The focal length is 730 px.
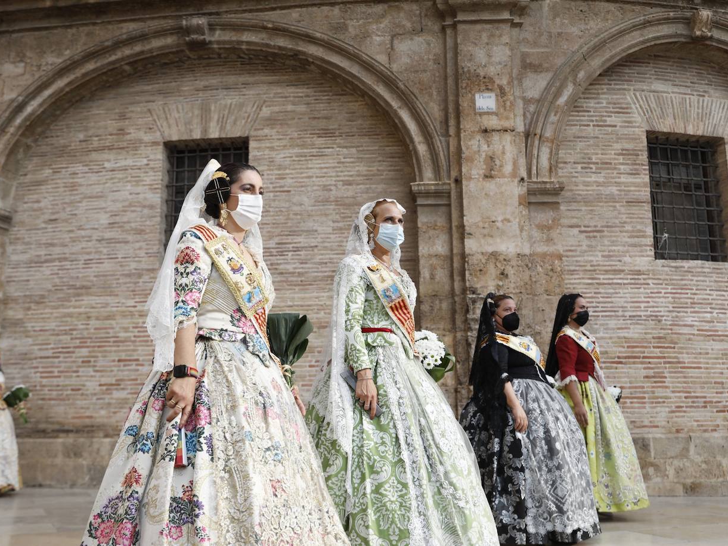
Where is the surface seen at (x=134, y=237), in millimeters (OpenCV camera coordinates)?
(-2827, -437, 8977)

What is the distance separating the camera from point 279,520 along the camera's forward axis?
2538mm

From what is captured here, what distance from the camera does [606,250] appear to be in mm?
8586

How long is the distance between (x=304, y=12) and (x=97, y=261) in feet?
13.2

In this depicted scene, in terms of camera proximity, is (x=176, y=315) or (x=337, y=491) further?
(x=337, y=491)

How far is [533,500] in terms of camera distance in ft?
15.2

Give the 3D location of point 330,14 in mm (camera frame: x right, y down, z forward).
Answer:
(-418, -3190, 8970)

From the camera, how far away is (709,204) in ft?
30.2

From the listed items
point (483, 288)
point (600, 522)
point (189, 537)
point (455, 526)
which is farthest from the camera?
point (483, 288)

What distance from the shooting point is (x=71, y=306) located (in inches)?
353

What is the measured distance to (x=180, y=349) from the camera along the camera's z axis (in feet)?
8.89

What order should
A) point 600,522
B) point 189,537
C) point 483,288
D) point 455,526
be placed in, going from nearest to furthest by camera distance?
point 189,537 < point 455,526 < point 600,522 < point 483,288

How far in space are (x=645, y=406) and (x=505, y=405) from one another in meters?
4.20

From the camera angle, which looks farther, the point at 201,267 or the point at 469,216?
the point at 469,216

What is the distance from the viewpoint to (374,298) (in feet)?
13.2

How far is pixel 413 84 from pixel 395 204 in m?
4.82

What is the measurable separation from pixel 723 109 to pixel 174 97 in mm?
6967

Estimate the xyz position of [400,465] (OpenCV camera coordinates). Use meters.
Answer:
(0.18, 0.93, 3.53)

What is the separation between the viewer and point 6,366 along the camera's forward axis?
8.99 metres

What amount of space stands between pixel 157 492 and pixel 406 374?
64.2 inches

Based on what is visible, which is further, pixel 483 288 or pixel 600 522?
pixel 483 288

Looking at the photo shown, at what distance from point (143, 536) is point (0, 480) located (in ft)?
21.4

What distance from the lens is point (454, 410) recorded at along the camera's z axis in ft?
25.5
